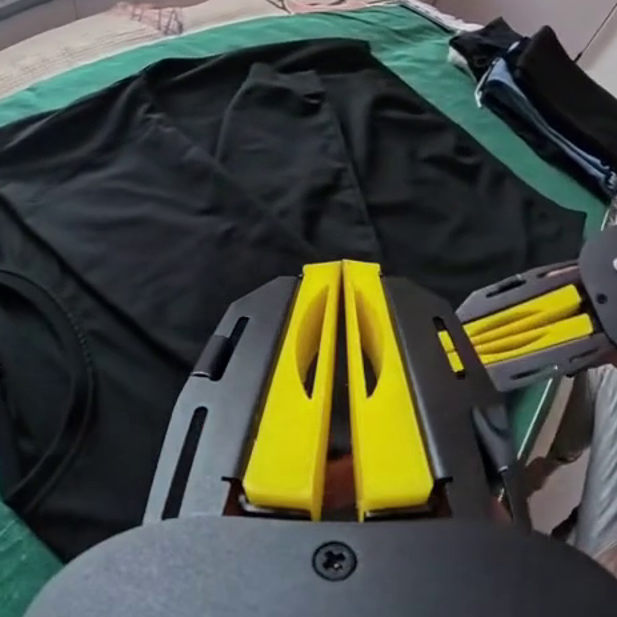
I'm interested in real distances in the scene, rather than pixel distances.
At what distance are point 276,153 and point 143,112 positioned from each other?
0.221 m

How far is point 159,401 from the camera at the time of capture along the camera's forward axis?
0.345m

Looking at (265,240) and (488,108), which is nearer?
(265,240)

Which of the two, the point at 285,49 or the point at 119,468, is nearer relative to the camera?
the point at 119,468

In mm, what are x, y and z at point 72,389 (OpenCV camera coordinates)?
(-237, 84, 334)

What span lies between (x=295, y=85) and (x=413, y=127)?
236mm

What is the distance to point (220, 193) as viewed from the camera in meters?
0.462

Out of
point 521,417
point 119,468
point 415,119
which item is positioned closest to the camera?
point 119,468

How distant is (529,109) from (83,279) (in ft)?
3.139

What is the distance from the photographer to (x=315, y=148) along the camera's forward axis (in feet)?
1.834

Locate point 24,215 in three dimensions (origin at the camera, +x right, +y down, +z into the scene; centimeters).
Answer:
(-36.9, -10.9, 39.7)

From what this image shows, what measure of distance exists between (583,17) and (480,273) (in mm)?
2781

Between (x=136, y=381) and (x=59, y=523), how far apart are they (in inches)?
6.42

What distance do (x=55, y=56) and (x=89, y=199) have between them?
468mm

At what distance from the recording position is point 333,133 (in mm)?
578

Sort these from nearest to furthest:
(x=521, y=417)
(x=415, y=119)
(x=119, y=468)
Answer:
(x=119, y=468)
(x=521, y=417)
(x=415, y=119)

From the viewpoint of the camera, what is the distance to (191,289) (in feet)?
1.293

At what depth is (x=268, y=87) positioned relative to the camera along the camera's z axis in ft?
1.932

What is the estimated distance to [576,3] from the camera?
5.232 ft

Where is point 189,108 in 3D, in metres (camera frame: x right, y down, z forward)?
(-0.201, -0.321, 0.543)

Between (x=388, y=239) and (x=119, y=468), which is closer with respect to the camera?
(x=119, y=468)

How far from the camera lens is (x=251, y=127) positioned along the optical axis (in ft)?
1.818

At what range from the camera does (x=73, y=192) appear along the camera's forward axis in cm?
42.4
